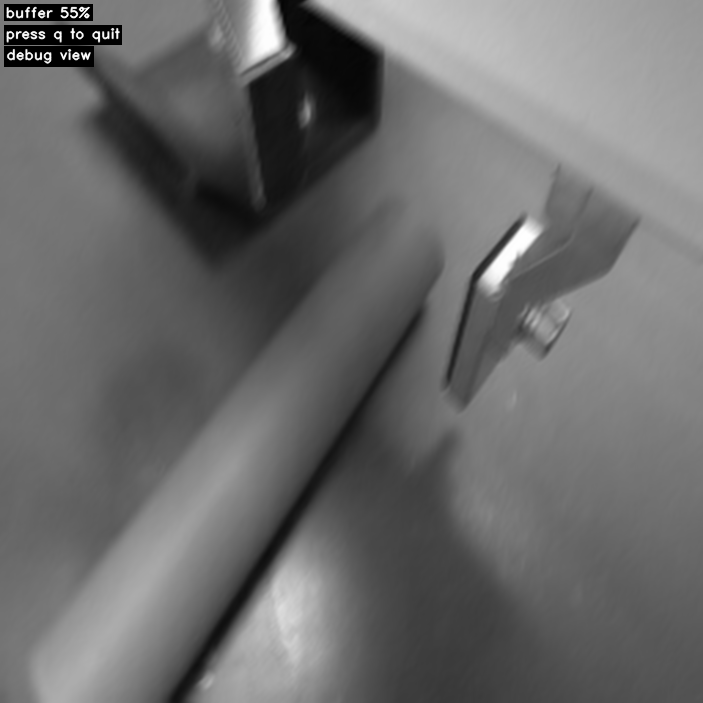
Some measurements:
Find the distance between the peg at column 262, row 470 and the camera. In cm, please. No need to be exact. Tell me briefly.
Close to 12 centimeters.
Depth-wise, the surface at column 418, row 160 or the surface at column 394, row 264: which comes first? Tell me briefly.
I'd say the surface at column 394, row 264.
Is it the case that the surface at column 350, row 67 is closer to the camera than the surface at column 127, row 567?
No
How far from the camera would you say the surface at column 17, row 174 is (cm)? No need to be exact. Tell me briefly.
Around 22 centimeters.
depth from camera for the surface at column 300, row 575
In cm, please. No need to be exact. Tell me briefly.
The surface at column 300, row 575 sits about 14 centimeters away.
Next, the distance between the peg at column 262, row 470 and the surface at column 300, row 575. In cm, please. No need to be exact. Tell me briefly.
About 3 centimeters, straight-line.
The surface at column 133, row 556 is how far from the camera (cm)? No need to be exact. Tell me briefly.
It's 11 centimeters away.
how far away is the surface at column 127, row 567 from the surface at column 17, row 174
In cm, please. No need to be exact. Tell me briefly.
Looks like 19 centimeters.
